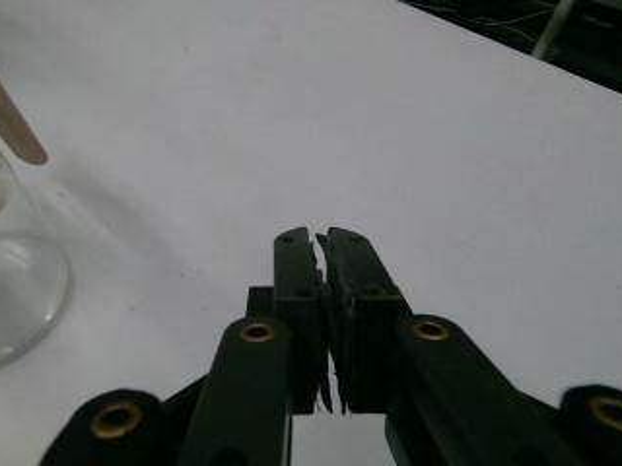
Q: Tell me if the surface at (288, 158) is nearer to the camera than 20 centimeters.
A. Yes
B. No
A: B. No
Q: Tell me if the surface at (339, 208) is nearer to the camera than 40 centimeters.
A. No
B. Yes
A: B. Yes
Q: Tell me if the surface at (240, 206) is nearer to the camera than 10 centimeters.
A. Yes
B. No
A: B. No
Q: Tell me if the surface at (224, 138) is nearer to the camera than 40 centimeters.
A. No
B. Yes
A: B. Yes
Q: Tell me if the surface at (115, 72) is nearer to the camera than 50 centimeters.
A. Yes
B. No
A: A. Yes
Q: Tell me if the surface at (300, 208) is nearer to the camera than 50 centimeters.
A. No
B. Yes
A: B. Yes
